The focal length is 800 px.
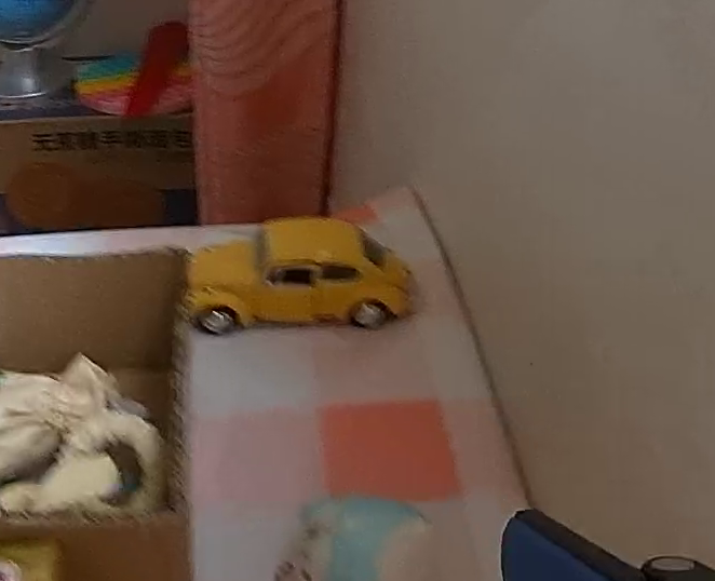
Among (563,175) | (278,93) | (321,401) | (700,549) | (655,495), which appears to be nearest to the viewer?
(700,549)

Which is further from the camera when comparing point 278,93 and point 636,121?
point 278,93

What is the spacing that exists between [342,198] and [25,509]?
61.4 cm

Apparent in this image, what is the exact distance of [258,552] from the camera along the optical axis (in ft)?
0.971

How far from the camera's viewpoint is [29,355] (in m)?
0.341

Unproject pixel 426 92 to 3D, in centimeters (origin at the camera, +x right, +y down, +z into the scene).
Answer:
(4.5, -12.5, 49.9)

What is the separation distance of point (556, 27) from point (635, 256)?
0.106 m

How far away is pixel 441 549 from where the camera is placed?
0.998 ft

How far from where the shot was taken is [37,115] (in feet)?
3.169

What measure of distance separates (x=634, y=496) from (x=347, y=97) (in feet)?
2.030

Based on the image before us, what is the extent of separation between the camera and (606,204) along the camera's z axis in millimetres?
269

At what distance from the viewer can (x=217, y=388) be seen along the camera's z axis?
1.200 feet

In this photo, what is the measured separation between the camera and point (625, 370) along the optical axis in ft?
0.840

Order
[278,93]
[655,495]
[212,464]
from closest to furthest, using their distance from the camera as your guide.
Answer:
[655,495] → [212,464] → [278,93]

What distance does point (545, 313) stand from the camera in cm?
32.2

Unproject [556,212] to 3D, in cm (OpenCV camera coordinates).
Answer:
(7.9, -3.1, 31.1)

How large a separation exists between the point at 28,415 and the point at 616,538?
0.714 feet

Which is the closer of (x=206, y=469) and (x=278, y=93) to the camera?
(x=206, y=469)

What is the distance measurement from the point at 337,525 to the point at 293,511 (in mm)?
57

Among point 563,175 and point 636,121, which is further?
point 563,175

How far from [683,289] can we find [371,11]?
496 mm

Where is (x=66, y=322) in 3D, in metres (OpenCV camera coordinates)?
(-0.126, 0.013, 0.334)

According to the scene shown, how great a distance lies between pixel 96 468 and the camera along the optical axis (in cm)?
25.3
